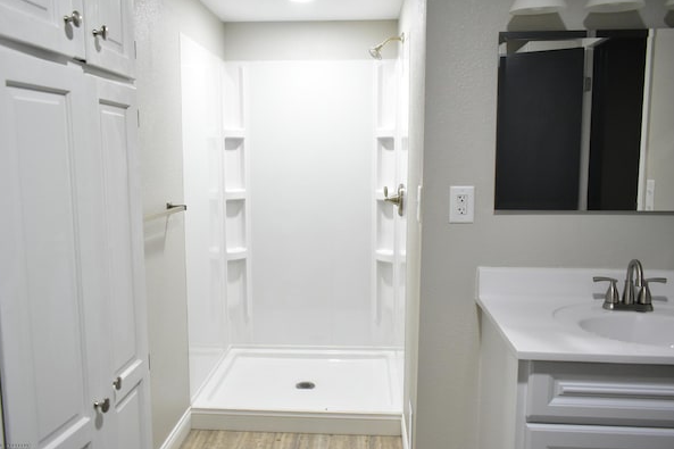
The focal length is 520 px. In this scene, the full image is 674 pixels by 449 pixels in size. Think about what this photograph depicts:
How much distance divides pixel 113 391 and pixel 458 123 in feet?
4.36

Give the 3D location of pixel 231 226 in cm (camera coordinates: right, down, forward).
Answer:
(-71, 1, 346)

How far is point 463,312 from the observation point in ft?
6.01

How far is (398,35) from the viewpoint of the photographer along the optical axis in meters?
3.18

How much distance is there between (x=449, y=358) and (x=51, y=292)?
131 centimetres

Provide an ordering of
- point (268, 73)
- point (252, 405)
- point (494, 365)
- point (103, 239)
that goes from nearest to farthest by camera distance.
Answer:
point (103, 239) → point (494, 365) → point (252, 405) → point (268, 73)

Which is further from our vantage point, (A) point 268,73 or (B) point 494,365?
(A) point 268,73

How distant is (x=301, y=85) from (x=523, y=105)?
189 centimetres

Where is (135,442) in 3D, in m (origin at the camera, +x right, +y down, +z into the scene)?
(-0.60, 0.65, 1.53)

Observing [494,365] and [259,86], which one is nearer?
[494,365]

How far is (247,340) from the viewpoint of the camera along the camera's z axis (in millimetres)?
3583

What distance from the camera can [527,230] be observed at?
1791 millimetres

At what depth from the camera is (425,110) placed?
1.75m

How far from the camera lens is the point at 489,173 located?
1.77 meters

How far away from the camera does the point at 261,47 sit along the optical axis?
3312 millimetres

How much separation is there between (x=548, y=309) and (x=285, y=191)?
2121mm

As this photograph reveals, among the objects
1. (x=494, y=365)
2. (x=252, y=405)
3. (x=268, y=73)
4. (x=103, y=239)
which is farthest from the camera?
(x=268, y=73)

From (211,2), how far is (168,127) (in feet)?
3.06

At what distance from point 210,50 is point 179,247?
1244 millimetres

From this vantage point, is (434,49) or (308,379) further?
(308,379)

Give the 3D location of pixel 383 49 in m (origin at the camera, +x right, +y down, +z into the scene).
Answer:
(0.29, -1.10, 3.25)

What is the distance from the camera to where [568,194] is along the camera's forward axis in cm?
177

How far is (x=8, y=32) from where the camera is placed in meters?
0.92
